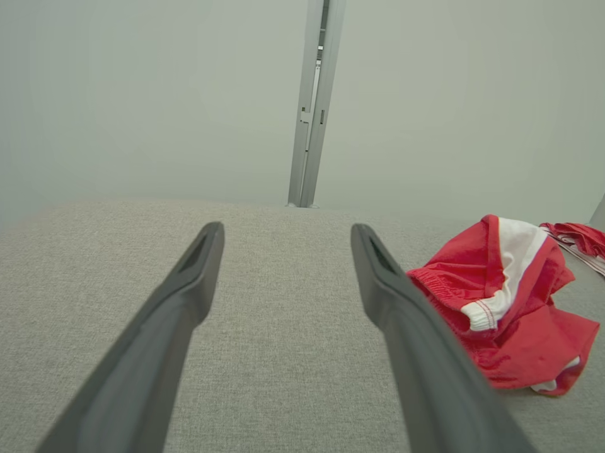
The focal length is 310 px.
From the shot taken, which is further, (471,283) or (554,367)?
(471,283)

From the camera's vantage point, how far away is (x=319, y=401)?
23.3 centimetres

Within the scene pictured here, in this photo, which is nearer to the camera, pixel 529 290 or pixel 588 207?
pixel 529 290

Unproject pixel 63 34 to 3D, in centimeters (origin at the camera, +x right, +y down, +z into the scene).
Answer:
(-52.9, -42.8, 60.8)

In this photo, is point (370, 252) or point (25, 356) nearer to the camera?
point (370, 252)

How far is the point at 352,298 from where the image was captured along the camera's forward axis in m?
0.33

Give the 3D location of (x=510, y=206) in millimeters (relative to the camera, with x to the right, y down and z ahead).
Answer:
(640, -62, 985)

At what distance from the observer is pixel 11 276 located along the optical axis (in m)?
0.29

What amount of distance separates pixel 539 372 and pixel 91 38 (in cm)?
91.5

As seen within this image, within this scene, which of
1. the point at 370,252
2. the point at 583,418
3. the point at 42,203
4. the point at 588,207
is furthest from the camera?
the point at 588,207

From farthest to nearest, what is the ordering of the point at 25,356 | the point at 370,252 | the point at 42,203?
the point at 42,203 > the point at 25,356 > the point at 370,252

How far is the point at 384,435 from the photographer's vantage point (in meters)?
0.22

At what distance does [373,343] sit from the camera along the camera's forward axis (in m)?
0.28

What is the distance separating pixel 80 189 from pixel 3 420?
75.3cm

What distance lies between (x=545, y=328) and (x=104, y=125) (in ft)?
2.91

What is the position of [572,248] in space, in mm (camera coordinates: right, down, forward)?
(430, 35, 510)

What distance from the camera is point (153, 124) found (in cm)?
73.0

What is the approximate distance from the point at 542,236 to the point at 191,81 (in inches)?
28.53

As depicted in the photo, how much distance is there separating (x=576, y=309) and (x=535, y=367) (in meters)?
0.21

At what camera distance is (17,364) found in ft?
0.70

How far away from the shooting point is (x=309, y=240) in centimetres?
42.3

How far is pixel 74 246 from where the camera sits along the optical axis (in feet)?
1.15

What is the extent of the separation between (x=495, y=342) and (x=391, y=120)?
67.6 centimetres
